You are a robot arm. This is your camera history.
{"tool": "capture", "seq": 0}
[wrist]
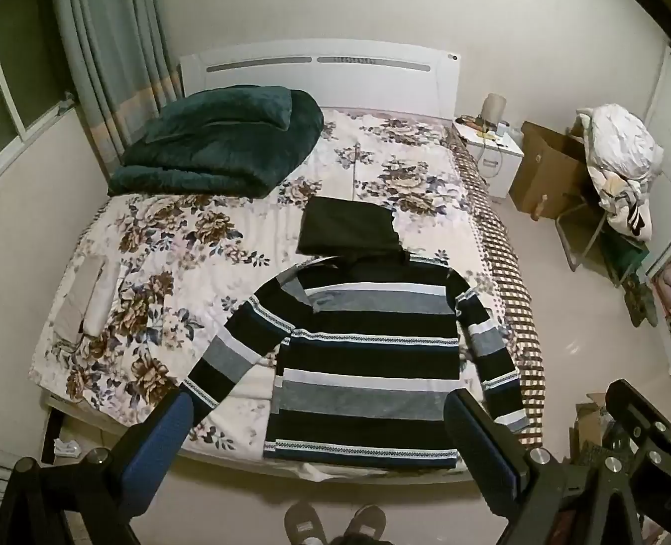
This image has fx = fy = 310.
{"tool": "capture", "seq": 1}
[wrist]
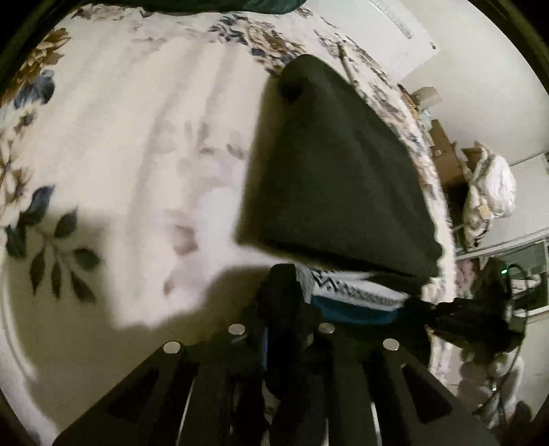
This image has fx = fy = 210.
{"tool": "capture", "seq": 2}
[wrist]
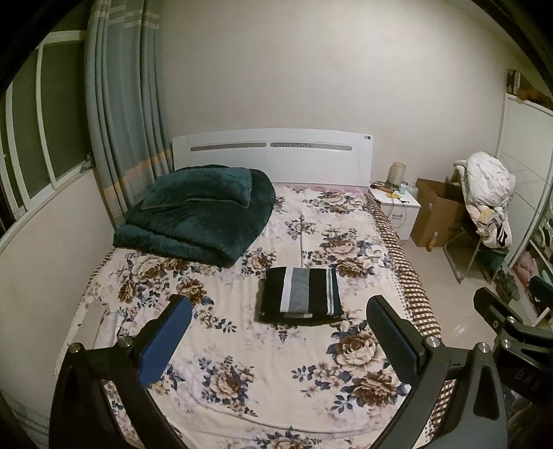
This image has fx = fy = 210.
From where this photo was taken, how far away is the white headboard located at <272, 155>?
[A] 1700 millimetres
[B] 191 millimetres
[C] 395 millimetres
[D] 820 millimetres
A
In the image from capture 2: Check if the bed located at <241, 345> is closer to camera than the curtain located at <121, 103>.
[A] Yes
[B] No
A
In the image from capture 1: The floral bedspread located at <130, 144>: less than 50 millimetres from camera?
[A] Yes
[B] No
B
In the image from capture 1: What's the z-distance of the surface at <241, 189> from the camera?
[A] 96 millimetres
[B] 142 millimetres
B
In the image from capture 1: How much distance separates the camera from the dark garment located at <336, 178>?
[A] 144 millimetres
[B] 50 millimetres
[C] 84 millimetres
A
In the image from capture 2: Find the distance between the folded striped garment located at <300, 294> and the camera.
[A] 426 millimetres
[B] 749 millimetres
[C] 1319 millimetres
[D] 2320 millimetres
B
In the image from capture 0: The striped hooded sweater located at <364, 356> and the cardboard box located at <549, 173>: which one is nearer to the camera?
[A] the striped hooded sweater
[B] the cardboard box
A
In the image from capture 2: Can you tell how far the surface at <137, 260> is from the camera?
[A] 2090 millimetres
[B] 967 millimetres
B
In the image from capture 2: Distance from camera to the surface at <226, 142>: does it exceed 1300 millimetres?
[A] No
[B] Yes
B
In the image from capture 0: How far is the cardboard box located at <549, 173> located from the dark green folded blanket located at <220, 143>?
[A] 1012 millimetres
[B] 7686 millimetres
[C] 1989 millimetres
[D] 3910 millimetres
C
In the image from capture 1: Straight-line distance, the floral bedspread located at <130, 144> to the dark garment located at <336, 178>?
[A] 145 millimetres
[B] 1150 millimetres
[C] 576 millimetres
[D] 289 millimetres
A
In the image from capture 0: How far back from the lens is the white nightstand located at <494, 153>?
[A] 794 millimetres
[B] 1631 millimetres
B
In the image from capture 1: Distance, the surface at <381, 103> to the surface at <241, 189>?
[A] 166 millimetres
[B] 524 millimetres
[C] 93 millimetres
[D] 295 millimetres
B
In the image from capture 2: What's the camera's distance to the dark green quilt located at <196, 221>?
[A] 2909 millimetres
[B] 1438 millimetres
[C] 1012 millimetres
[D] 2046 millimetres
C
